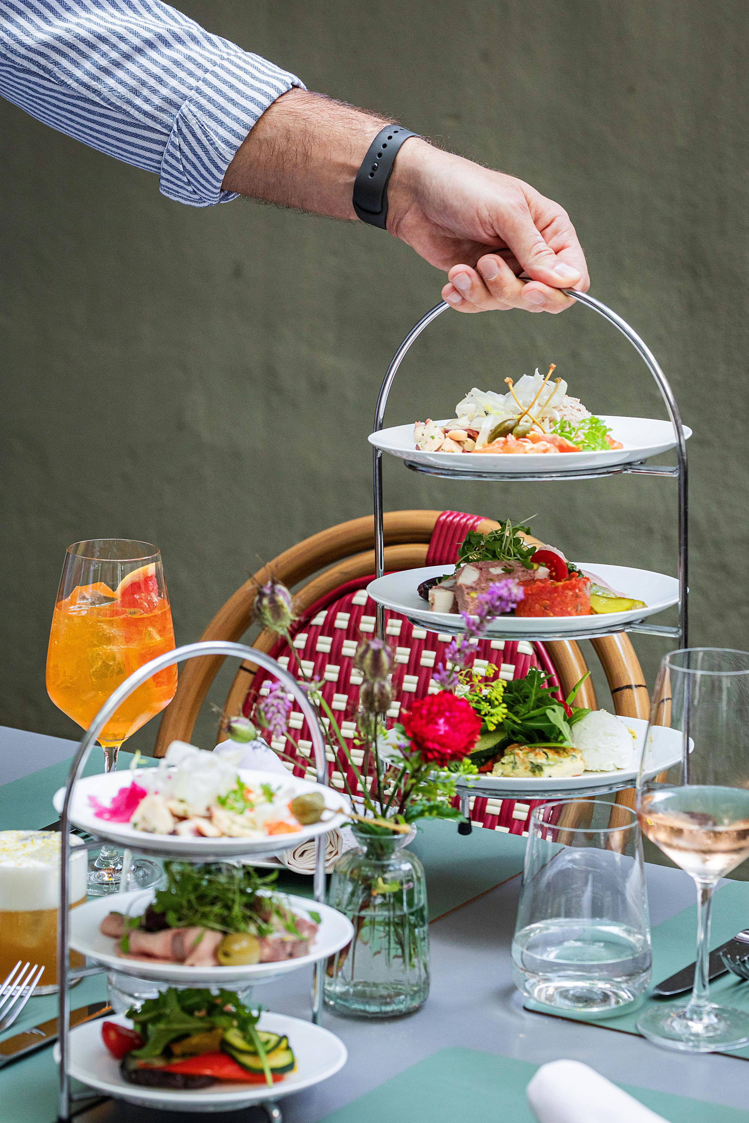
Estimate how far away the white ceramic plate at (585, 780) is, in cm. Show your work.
Edges: (485, 797), (679, 731)
Actual size ≈ 12.8 cm
Apparent size = √((679 - 485)² + (797 - 731)²) = 205 px
Focal length ≈ 2830 px
Depth = focal length · actual size / apparent size = 2830 · 12.8 / 205 = 176.7 cm
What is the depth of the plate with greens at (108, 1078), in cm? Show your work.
Edges: (69, 1065), (346, 1060)
Actual size ≈ 14.9 cm
Apparent size = √((346 - 69)² + (1065 - 1060)²) = 277 px
Depth = focal length · actual size / apparent size = 2830 · 14.9 / 277 = 152.2 cm
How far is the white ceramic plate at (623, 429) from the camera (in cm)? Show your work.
Edges: (382, 451), (675, 439)
Actual size ≈ 18.1 cm
Apparent size = √((675 - 382)² + (451 - 439)²) = 293 px
Depth = focal length · actual size / apparent size = 2830 · 18.1 / 293 = 174.8 cm
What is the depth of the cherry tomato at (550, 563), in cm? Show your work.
Edges: (537, 551), (567, 578)
Actual size ≈ 2.6 cm
Apparent size = √((567 - 537)² + (578 - 551)²) = 40 px
Depth = focal length · actual size / apparent size = 2830 · 2.6 / 40 = 183.9 cm
